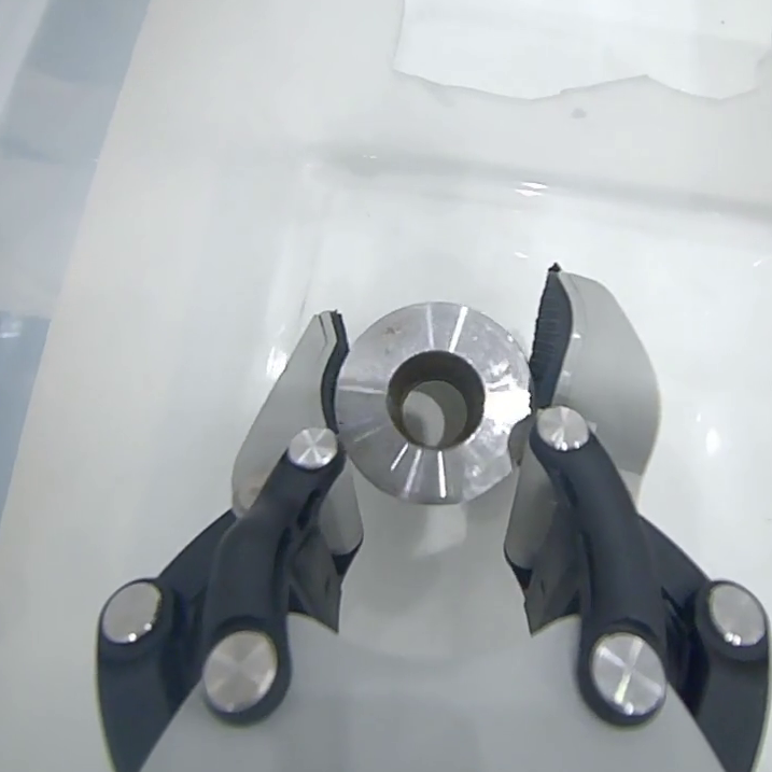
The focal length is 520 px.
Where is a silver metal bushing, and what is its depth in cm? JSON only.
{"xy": [392, 434], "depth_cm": 9.7}
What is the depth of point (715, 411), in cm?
15.0
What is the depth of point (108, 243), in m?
0.087
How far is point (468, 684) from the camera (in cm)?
5.6
